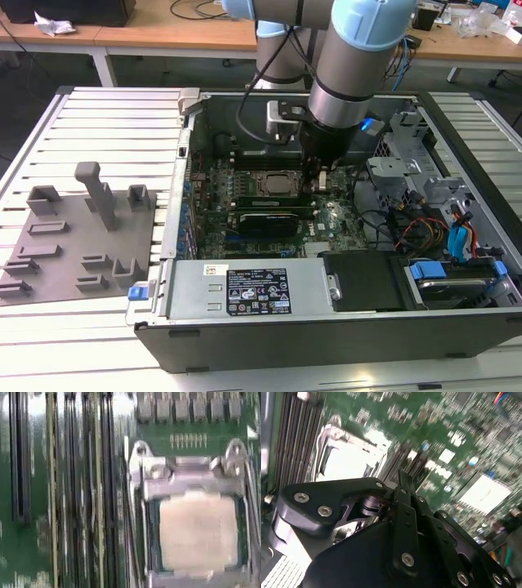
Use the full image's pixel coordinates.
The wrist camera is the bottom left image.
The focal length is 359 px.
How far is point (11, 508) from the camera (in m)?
0.194
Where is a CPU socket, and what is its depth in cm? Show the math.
Location: (196, 533)
Edge pixels: (125, 534), (260, 525)
Size in the image = sqrt((260 - 125)^2 + (534 - 525)^2) = 135 px
Actual size: about 7.7 cm
Distance = focal length * actual size / size in the image = 359 * 7.7 / 135 = 20.5 cm
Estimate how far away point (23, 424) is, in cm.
19.6
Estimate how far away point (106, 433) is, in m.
0.200
